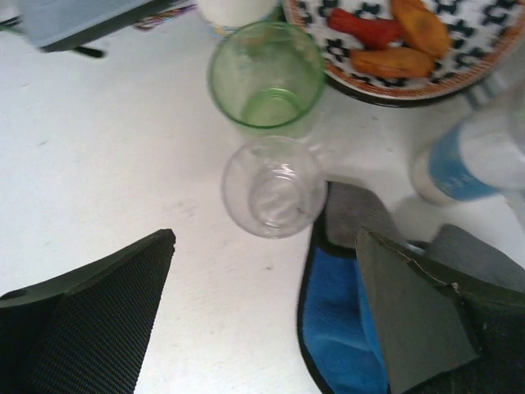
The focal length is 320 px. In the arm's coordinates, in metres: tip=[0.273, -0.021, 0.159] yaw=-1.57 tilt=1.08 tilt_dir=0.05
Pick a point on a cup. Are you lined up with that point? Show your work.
Cup: at (267, 69)
Where the gripper would land if lowered straight down: (275, 251)
Error right in the image: about -0.004 m
Error up in the image: about 0.157 m
Image right, in the arm's axes = (cos(yaw), sin(yaw)) = (cos(-1.57), sin(-1.57)) = (0.001, -1.000)
Image up, in the arm's axes = (-sin(yaw), cos(yaw)) = (1.000, 0.001)
Move = error right * image right + error up * image up = -0.004 * (0.001, -1.000) + 0.157 * (1.000, 0.001) = (0.157, 0.004) m
New position = tip + move = (0.273, -0.021) + (0.157, 0.004) = (0.430, -0.017) m
Length of the move = sqrt(0.157^2 + 0.004^2) = 0.157 m
Lined up (within 0.02 m)? 0.157 >= 0.02, so no
